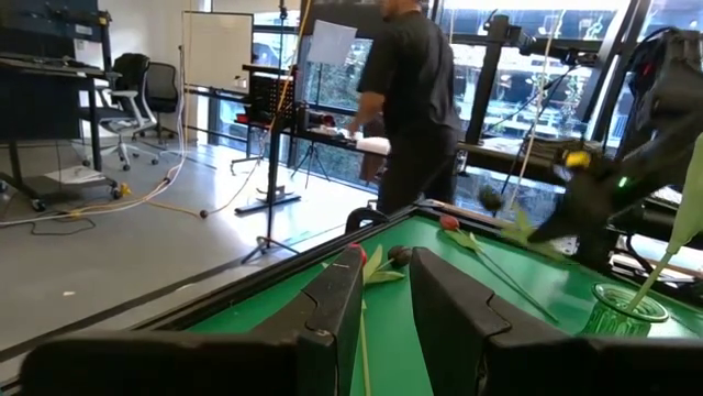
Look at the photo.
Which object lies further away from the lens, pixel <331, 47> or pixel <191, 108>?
pixel <191, 108>
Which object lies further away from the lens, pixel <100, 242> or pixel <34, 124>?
pixel <34, 124>
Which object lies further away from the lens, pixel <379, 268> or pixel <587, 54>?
pixel <587, 54>
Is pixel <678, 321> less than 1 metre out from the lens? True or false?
true
